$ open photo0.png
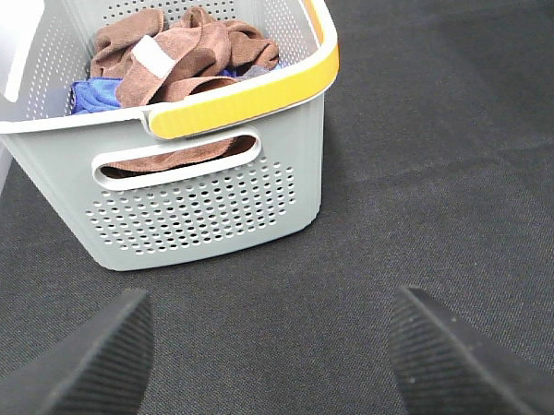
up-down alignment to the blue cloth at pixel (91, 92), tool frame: 6 mm up
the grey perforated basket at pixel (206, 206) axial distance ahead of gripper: 256 mm
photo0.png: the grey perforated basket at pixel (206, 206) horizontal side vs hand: left
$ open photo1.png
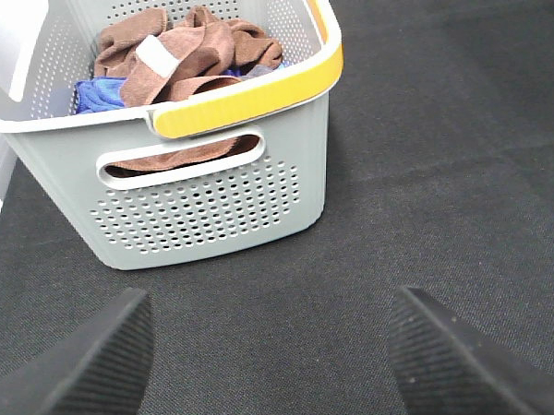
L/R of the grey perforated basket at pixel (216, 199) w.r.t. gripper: left
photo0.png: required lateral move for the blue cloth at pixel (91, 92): left
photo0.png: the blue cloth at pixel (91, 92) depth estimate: 495 mm
